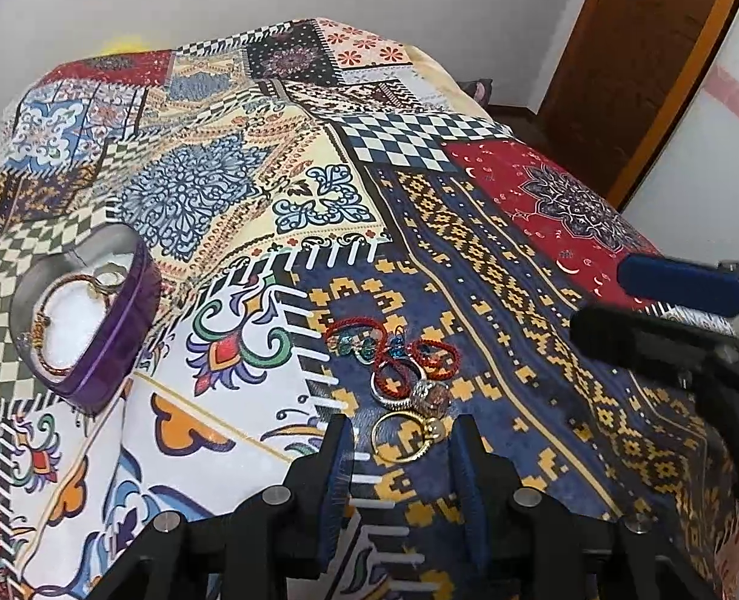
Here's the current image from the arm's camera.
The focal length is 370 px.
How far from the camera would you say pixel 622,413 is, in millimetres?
126
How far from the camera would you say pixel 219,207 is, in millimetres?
226
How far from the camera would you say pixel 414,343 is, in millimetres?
146
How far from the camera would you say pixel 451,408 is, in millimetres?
128
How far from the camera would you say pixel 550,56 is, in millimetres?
1610
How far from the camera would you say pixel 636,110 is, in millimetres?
1240
